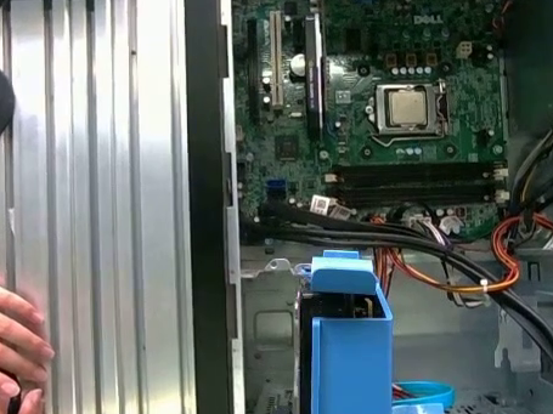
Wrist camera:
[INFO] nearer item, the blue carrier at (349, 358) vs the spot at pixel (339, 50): The blue carrier at (349, 358)
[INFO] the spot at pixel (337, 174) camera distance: 424 millimetres
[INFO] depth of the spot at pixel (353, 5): 445 millimetres
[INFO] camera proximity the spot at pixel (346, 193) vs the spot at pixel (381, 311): The spot at pixel (381, 311)
